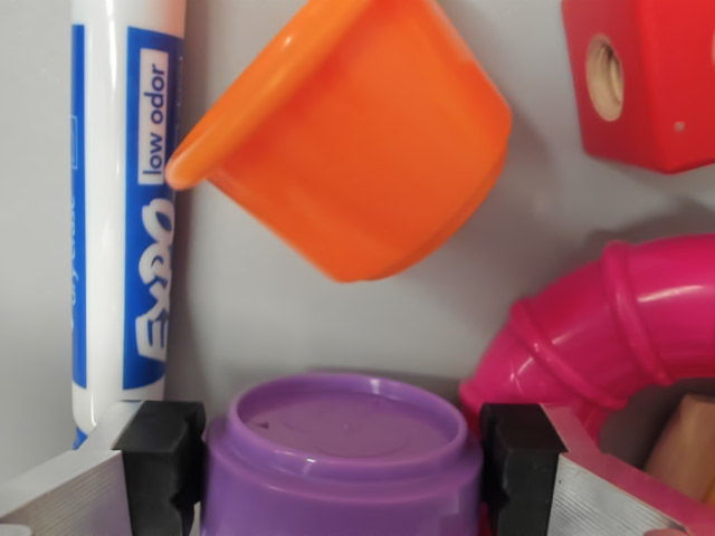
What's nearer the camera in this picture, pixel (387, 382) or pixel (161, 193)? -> Out of pixel (387, 382) and pixel (161, 193), closest to the camera is pixel (161, 193).
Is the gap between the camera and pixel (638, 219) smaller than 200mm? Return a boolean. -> true
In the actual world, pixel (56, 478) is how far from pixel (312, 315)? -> From pixel (56, 478) to pixel (312, 315) it is 57mm.
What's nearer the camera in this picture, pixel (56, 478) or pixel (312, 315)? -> Of pixel (56, 478) and pixel (312, 315), the camera is closer to pixel (56, 478).
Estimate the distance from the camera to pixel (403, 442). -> The distance between the camera and pixel (403, 442) comes out to 108mm.
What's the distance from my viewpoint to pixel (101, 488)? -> Pixel (101, 488) sits 91mm from the camera.
